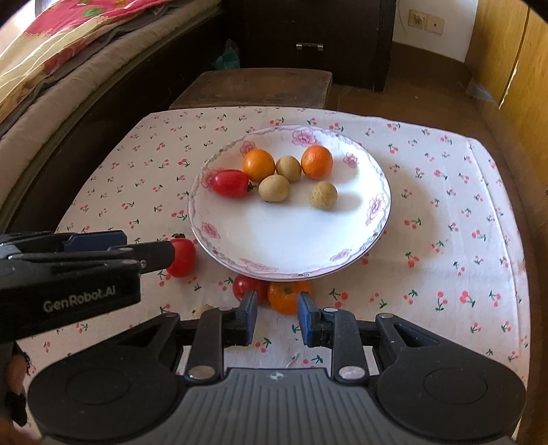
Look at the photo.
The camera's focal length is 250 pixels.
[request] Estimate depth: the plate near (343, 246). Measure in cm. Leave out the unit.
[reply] 20.7
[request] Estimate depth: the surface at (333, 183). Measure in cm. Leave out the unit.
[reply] 25.3
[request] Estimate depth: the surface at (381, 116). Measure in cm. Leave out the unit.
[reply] 71.5
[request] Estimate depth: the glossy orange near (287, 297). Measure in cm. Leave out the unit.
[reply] 18.6
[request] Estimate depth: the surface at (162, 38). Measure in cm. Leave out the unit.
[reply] 42.5
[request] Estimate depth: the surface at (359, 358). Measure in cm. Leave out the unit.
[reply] 6.3
